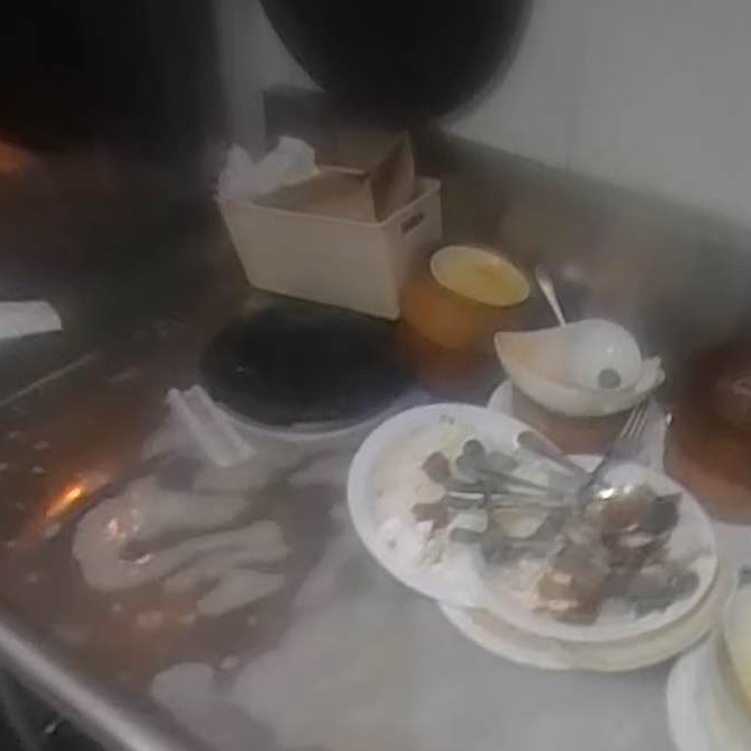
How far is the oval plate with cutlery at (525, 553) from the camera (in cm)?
79.8
